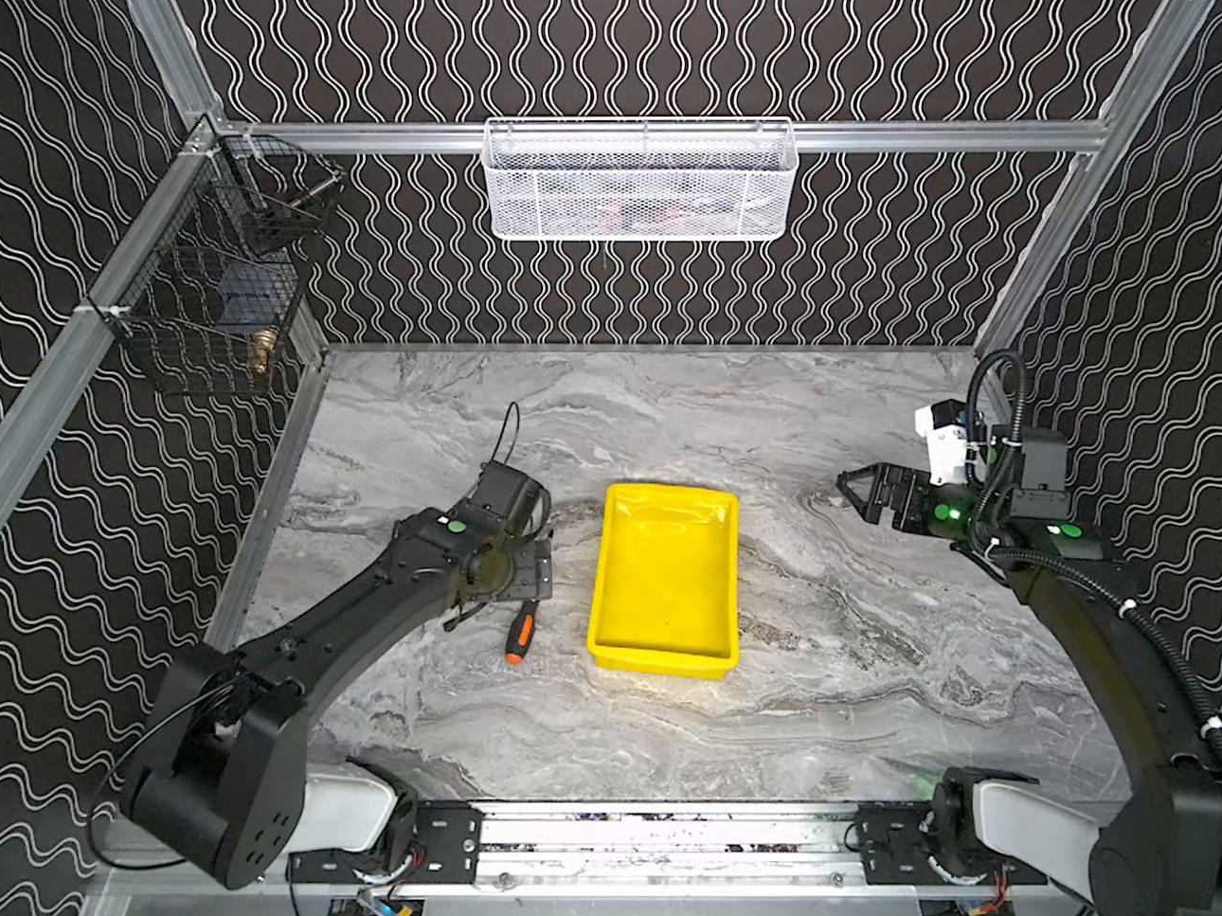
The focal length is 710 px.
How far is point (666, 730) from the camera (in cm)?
84.1
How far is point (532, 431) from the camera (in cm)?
113.1
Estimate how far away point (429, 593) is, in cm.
56.9
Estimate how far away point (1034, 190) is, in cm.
103.5
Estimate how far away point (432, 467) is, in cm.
109.0
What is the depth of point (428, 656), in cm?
89.3
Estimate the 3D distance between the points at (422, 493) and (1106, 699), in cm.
84.6
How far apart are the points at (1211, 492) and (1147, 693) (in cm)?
45.7
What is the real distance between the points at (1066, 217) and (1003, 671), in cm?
64.9
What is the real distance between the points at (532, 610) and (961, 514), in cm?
52.0
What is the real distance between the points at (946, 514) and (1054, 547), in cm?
13.7
